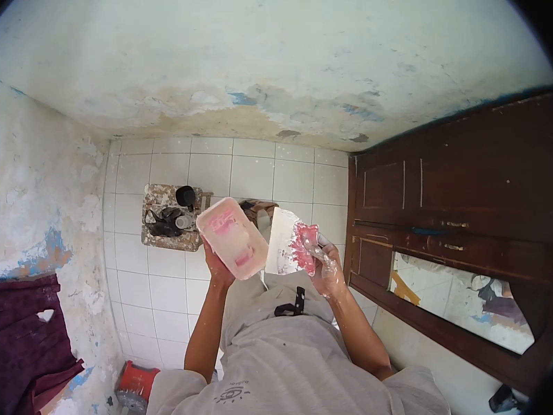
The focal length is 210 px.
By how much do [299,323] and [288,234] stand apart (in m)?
0.212

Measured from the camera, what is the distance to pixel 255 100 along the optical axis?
0.875 m

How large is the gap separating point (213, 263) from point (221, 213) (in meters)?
0.130

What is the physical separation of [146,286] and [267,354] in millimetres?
1423

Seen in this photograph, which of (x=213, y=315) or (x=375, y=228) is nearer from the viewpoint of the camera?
(x=213, y=315)

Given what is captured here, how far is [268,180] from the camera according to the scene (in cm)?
150.1

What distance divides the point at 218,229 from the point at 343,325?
382 millimetres

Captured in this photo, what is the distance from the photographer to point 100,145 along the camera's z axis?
3.676 feet

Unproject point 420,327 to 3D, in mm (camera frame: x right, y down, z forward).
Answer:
(756, 597, 779)

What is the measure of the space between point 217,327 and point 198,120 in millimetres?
1057

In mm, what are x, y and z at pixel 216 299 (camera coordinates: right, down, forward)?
(-143, 225, 471)

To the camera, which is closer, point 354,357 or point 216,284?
point 354,357

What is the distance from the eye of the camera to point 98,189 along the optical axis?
118.7 centimetres

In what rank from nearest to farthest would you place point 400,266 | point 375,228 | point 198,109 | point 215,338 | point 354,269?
point 215,338
point 198,109
point 375,228
point 354,269
point 400,266

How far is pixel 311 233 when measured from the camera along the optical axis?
1.426ft

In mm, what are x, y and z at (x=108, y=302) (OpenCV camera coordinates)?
(-1386, 784, 1217)

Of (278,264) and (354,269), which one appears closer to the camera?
(278,264)

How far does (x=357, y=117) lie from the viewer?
95.0cm

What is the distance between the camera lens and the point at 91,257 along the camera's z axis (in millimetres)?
1060

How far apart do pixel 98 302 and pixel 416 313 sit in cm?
211.1

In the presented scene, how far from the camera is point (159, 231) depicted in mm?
795

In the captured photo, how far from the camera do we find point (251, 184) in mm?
1462

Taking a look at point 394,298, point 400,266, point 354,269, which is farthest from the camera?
point 400,266
